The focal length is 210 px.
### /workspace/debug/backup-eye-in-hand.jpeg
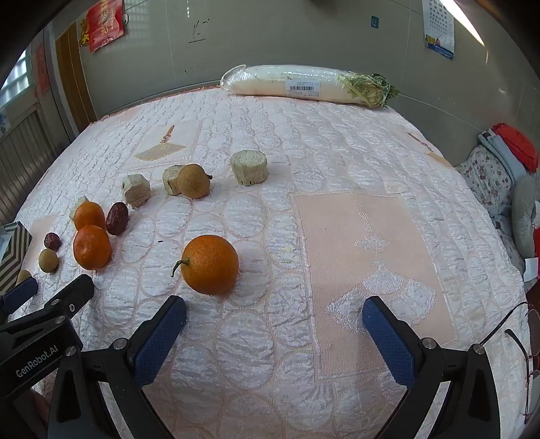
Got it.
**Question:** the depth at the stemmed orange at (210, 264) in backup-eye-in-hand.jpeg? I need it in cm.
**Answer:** 9.6

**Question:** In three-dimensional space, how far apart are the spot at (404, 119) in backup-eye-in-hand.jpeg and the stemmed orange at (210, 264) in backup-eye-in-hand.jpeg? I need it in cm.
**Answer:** 41.4

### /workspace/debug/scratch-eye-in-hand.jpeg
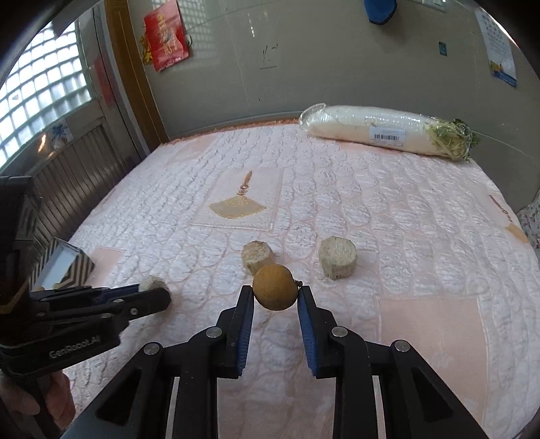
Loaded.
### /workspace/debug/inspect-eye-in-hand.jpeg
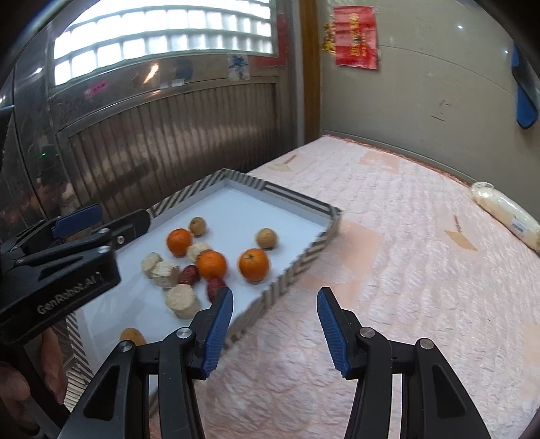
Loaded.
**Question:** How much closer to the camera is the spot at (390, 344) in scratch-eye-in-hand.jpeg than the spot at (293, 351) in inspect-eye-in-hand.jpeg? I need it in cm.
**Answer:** 4.5

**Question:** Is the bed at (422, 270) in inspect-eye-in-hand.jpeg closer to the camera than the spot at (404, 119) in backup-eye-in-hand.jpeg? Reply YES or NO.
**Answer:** YES.

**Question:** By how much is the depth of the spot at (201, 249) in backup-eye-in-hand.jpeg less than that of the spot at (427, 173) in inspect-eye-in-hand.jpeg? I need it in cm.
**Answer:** 31.9

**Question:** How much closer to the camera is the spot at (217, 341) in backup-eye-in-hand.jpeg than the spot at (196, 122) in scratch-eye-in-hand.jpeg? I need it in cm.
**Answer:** 54.4

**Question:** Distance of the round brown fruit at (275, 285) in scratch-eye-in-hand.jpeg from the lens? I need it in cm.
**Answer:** 10.7

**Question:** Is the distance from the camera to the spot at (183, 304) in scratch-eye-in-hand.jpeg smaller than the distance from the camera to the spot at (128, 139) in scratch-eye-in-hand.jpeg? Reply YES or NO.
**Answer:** YES.

